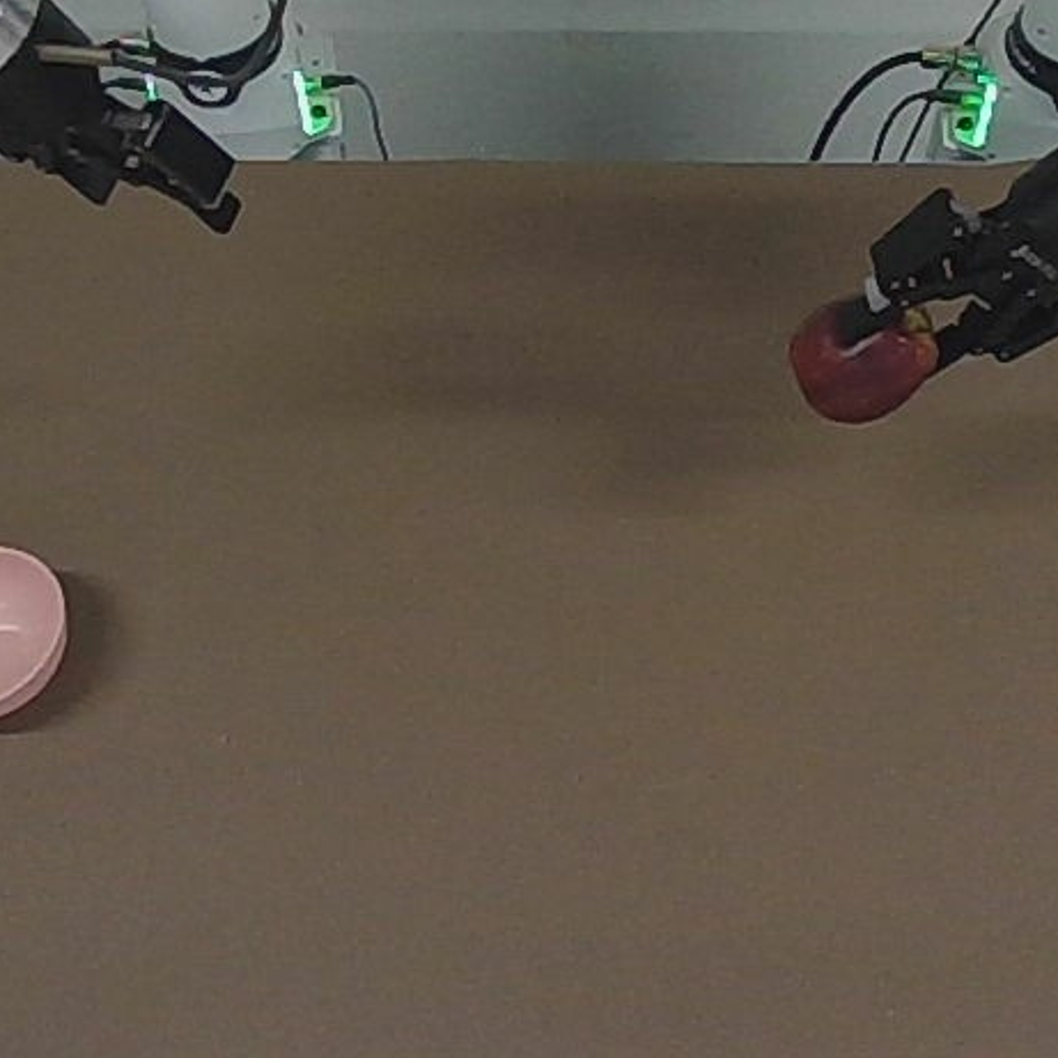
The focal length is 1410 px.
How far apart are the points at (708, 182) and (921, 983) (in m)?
0.680
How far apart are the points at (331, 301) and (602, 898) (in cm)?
52.9
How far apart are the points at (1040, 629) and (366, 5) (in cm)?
130.1
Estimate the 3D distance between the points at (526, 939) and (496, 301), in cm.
50.9
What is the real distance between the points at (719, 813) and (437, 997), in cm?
20.4
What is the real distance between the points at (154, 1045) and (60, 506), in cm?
39.1
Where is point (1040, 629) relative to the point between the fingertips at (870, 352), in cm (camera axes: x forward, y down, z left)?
13.7, 18.6, -14.3
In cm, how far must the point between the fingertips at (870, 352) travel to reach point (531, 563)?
30.4
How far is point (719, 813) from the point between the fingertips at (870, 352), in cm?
30.9
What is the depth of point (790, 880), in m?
0.872
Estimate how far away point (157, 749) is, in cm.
91.9
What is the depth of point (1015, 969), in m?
0.841
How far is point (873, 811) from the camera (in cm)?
90.0
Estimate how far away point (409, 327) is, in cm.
113.1
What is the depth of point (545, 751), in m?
0.921
